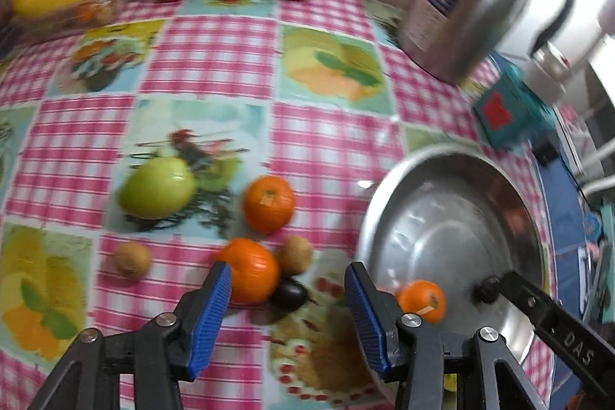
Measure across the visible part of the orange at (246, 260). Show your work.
True size ≈ 4.0 cm
Opposite edges: (239, 238), (261, 302)
Size in the image = √((261 − 239)² + (302 − 238)²) = 68 px
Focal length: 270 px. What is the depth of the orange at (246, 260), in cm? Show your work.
Depth = focal length × true size ÷ size in the image = 270 × 4.0 ÷ 68 = 15.9 cm
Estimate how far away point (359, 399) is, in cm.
15.7
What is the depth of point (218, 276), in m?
0.10
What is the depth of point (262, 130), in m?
0.22
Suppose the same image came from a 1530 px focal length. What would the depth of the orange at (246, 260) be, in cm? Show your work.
Depth = focal length × true size ÷ size in the image = 1530 × 4.0 ÷ 68 = 90.0 cm
